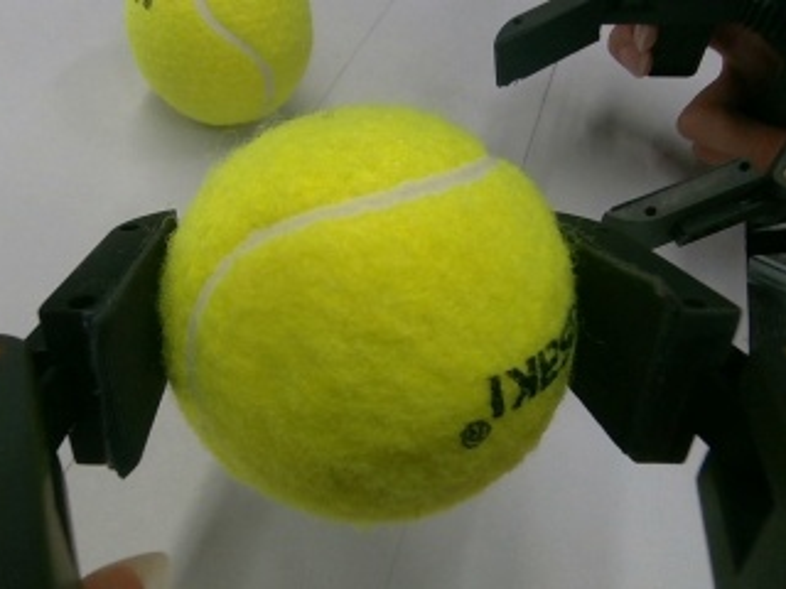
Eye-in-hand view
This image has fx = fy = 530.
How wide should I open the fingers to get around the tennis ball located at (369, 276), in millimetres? Approx. 62 mm.
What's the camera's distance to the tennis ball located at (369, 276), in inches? Approx. 2.7 in.
